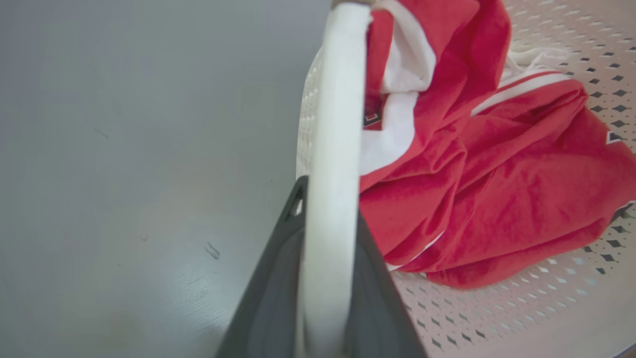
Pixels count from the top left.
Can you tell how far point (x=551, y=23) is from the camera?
About 16.7 centimeters
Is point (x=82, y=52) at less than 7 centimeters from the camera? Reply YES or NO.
NO
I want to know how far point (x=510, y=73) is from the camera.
About 19.4 centimeters
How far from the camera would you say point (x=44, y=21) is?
About 16.3 centimeters
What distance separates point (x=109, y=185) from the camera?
About 19.7 centimeters
